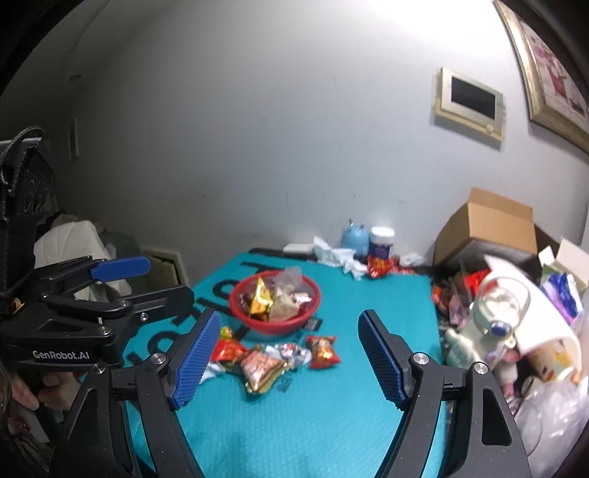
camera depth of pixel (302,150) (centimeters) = 63
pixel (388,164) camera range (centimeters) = 56
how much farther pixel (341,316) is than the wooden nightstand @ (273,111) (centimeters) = Not visible
